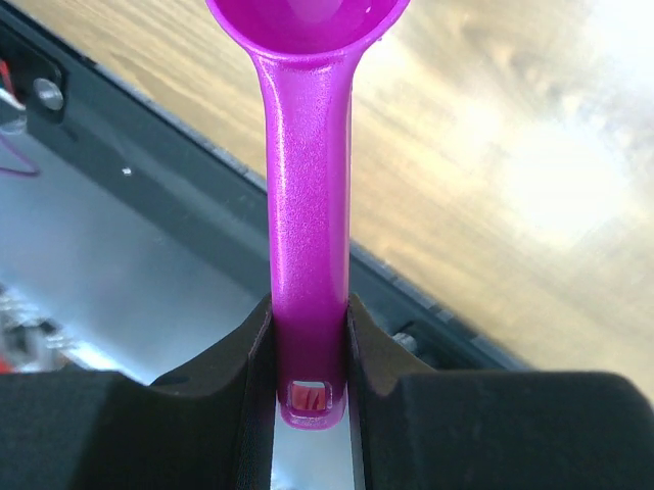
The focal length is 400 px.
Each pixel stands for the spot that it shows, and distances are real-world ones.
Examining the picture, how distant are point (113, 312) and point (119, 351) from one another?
10.5cm

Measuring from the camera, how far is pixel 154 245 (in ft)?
1.553

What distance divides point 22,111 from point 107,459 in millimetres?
527

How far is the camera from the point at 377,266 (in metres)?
0.371

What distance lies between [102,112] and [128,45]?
84 millimetres

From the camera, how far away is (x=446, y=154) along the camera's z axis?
29.2 centimetres

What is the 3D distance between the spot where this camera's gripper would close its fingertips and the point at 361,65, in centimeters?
19.8

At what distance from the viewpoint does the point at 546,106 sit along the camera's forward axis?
0.824 ft

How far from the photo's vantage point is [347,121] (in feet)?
0.344

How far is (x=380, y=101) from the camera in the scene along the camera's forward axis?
0.288 m

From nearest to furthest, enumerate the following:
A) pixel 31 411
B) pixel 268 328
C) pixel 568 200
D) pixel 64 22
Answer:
pixel 31 411
pixel 268 328
pixel 568 200
pixel 64 22

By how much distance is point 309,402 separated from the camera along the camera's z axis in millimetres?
125

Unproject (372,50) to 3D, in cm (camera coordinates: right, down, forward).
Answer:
(2.9, -13.4, 27.1)

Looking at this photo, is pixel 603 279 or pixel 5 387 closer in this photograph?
pixel 5 387

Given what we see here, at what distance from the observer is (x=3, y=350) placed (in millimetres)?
854

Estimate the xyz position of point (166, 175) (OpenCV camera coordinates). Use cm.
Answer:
(-16.7, -7.3, 40.6)

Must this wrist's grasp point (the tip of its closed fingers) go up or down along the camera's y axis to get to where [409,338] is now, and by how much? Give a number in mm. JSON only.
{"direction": "down", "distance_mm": 71}

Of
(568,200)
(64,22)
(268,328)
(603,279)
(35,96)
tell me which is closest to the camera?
(268,328)

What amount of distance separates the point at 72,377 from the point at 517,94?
0.929ft

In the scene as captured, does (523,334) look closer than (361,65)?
No

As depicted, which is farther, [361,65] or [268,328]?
[361,65]

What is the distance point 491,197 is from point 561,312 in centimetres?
11.9

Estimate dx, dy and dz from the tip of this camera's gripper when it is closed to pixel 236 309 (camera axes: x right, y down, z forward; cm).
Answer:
(-10.6, 5.5, 33.2)

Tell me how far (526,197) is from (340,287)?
22.4 centimetres

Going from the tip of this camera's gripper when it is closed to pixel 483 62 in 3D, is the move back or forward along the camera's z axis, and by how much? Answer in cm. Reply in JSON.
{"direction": "forward", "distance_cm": 10.2}

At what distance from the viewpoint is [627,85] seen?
0.230 meters

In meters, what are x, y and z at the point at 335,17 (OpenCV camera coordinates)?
(0.002, -0.060, 0.104)
